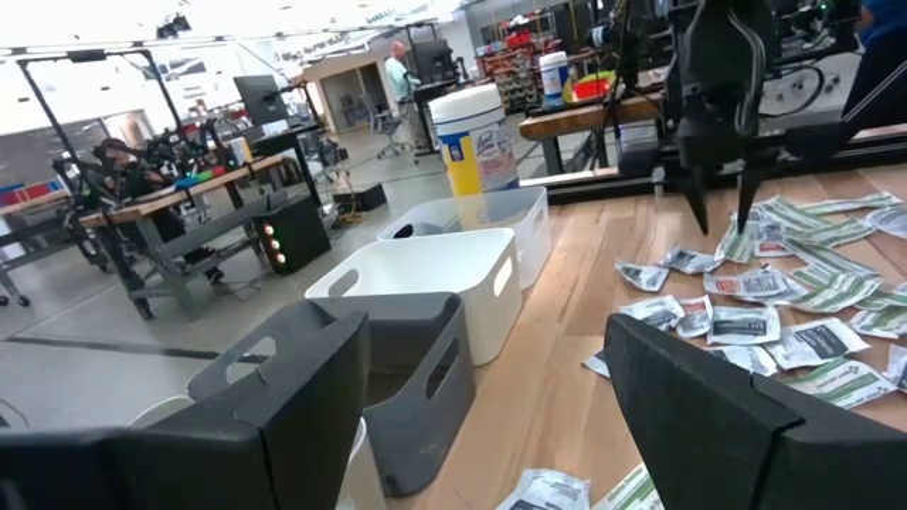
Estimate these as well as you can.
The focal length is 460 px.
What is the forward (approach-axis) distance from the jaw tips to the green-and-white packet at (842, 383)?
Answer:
15.2 cm ahead.
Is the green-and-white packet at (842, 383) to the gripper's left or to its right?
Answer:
Right, that's it.
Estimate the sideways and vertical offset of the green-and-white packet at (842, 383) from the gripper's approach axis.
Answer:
It's 23.9 cm to the right and 12.0 cm down in the gripper's frame.
